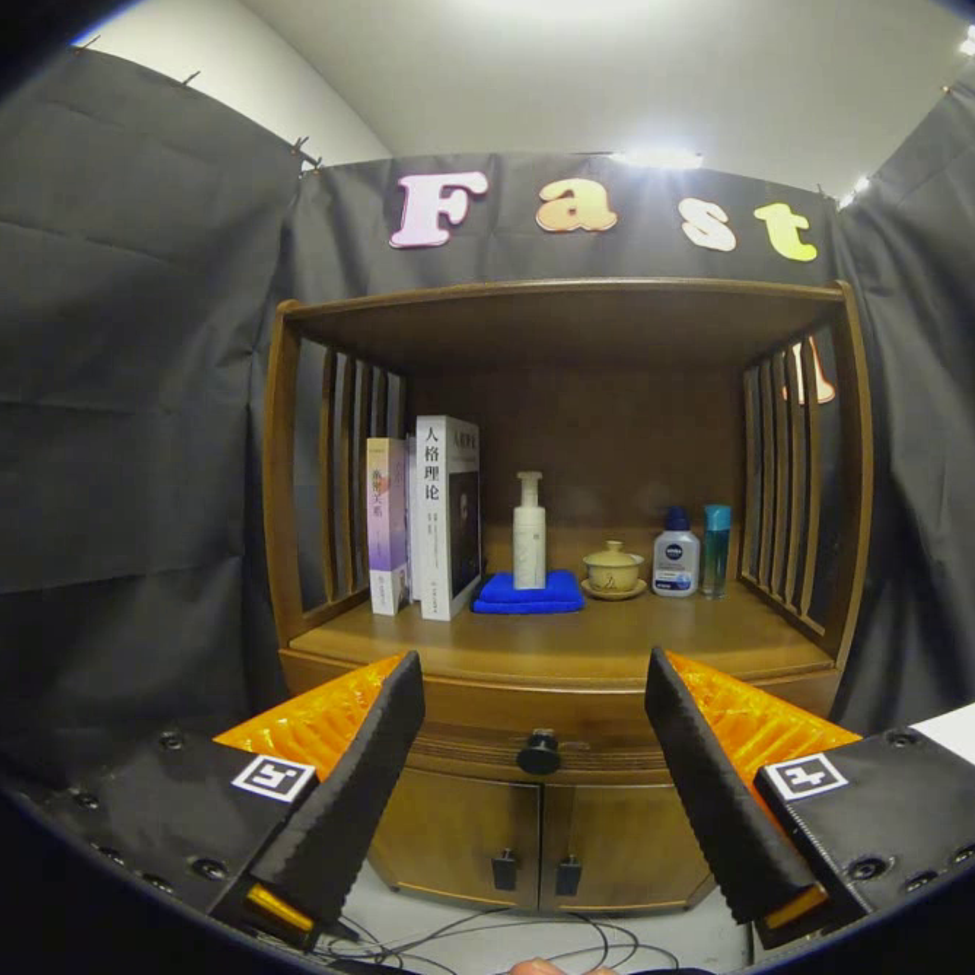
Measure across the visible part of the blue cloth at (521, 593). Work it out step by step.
Real span: about 13.0 cm
Edges: (475, 596), (581, 590)
Span in the image = sqrt((581 - 475)^2 + (596 - 590)^2) = 106 px
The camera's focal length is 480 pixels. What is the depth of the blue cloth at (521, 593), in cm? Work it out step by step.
Depth = focal length * real span / span in the image = 480 * 13.0 / 106 = 58.9 cm
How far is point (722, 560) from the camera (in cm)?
57.8
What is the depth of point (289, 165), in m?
1.045
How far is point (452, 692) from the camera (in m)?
0.369
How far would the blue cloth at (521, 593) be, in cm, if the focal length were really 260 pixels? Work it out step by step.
Depth = focal length * real span / span in the image = 260 * 13.0 / 106 = 31.9 cm
